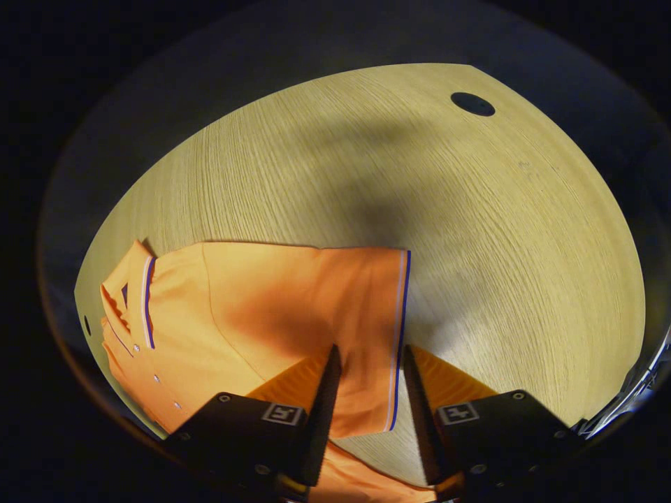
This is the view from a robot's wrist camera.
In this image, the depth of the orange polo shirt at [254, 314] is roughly 0.148 meters.
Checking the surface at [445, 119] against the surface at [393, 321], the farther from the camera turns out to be the surface at [445, 119].
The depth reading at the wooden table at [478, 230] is 0.131 meters.
